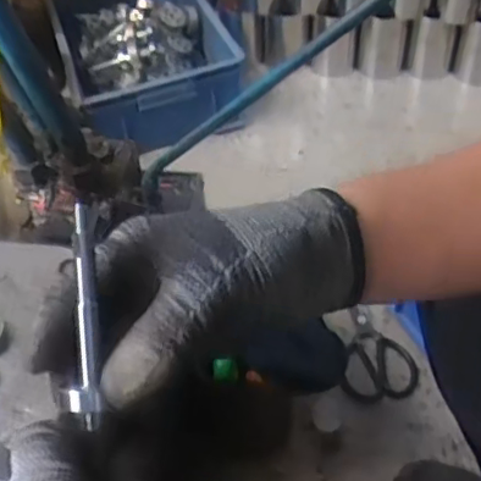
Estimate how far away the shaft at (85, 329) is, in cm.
31.8
